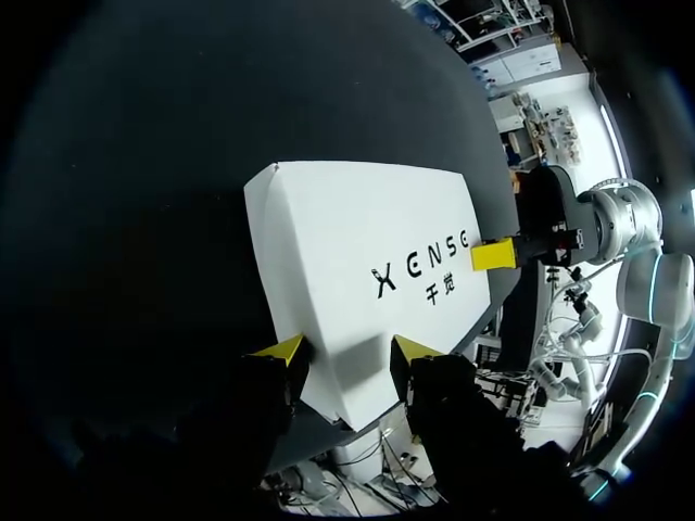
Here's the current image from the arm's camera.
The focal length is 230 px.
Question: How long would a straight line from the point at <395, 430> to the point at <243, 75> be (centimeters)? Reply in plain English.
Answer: I'd say 195.3cm.

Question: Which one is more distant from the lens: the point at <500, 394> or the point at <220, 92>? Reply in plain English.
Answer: The point at <500, 394> lies farther out.

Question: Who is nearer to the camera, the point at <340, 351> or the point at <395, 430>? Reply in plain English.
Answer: The point at <340, 351>, I think.

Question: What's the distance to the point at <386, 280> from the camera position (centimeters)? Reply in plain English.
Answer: The camera is 11.5cm from the point at <386, 280>.

